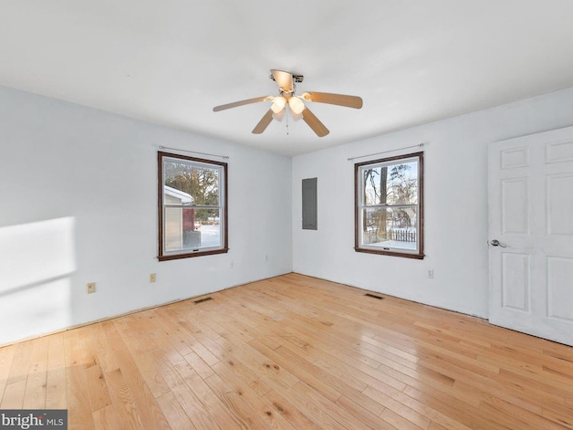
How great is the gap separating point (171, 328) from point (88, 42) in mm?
2656

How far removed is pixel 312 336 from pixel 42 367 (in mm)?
2316

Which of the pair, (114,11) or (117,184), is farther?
(117,184)

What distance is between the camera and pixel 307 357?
218cm

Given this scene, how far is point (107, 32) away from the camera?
1677mm

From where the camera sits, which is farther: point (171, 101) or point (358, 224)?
point (358, 224)

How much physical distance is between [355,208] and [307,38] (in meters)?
2.89

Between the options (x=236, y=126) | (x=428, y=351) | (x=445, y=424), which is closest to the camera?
(x=445, y=424)

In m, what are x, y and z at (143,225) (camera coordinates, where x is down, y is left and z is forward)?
(0.13, 1.86, 3.25)

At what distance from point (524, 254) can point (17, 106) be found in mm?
5353

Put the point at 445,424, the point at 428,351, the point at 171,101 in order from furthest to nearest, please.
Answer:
the point at 171,101, the point at 428,351, the point at 445,424

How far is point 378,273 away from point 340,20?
3360 mm

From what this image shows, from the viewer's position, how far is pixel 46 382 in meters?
1.88

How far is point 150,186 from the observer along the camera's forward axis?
10.8ft

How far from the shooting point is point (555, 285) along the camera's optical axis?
7.98ft

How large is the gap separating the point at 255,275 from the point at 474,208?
345 centimetres

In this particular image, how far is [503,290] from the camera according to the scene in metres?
2.72

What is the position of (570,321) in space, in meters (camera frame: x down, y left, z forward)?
(1.01, -2.69, 2.34)

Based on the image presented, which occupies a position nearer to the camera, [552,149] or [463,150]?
[552,149]

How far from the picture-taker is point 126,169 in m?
3.11

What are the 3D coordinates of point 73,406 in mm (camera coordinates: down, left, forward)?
(1244, 1384, 1631)

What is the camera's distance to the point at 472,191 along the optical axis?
9.90 ft

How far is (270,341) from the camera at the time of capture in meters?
2.44
